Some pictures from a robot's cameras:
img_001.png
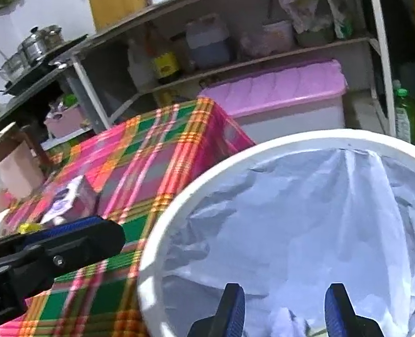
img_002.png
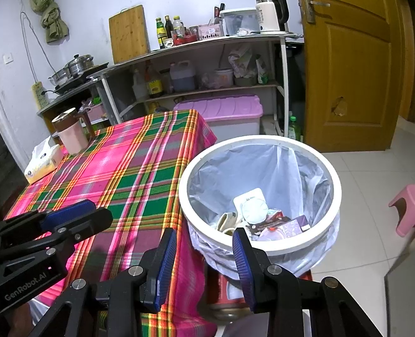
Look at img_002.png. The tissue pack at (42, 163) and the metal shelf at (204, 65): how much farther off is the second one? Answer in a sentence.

The metal shelf at (204, 65) is farther from the camera than the tissue pack at (42, 163) by 0.818 m.

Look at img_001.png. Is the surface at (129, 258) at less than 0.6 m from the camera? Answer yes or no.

yes

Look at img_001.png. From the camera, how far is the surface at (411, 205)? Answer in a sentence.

The camera sees the surface at (411, 205) at a depth of 0.219 m.

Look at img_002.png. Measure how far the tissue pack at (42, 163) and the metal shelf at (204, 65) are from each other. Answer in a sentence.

The direct distance between the tissue pack at (42, 163) and the metal shelf at (204, 65) works out to 1.181 m.

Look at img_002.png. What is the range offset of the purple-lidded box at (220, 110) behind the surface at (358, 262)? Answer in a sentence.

The additional distance from the camera to the purple-lidded box at (220, 110), beyond the surface at (358, 262), is 0.504 m.

